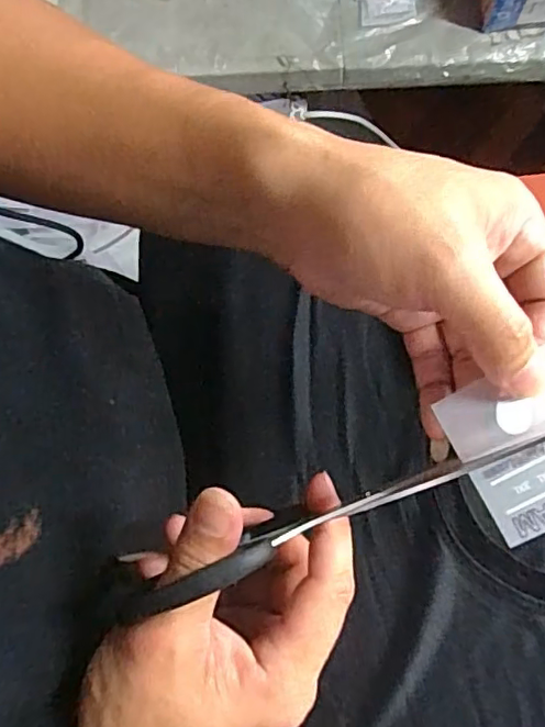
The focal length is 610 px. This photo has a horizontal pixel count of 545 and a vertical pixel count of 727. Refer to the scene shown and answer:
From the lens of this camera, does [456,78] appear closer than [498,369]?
No

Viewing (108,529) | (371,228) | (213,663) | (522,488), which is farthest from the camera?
(108,529)

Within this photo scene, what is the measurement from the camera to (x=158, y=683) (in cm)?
23.0

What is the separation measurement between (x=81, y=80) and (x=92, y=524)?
7.24 inches

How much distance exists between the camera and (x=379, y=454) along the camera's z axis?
1.272ft

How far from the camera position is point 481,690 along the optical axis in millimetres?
382

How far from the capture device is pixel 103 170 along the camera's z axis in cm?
24.8

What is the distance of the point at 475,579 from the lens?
384mm

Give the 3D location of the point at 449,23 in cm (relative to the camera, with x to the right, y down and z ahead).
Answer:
(17.8, -34.3, 56.5)

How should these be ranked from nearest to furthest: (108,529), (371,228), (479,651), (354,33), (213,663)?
(371,228) → (213,663) → (108,529) → (479,651) → (354,33)

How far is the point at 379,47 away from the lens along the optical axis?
567mm

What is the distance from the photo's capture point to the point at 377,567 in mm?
399

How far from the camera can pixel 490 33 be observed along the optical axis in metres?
0.56

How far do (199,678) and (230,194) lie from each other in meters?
0.17

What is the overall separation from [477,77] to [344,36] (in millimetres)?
140

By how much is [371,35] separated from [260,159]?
0.46 meters

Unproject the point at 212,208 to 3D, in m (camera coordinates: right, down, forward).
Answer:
(-0.022, -0.060, 0.233)

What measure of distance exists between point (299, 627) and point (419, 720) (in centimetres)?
19.5

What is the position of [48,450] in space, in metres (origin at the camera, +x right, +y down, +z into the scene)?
(-0.086, 0.032, 0.258)

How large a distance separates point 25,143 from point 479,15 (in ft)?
1.64

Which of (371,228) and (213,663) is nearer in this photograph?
(371,228)

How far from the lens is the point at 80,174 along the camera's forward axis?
0.25 metres

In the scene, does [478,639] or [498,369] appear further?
[478,639]
